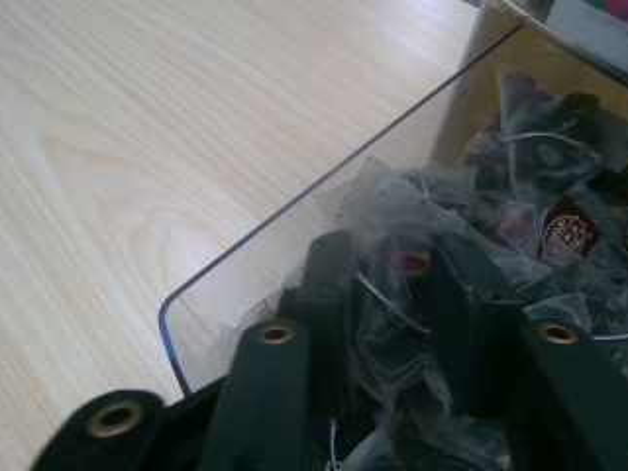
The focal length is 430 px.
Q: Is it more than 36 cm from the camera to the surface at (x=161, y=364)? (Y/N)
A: N
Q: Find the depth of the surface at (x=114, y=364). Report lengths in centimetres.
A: 15.3 cm
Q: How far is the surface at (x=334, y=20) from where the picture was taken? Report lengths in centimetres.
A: 32.4 cm
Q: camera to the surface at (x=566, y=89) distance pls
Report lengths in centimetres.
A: 13.2 cm
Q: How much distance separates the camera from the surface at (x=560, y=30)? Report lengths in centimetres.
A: 10.4 cm
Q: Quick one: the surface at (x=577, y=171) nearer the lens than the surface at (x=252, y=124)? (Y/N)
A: Y
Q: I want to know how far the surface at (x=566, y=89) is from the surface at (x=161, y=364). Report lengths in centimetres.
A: 16.6 cm
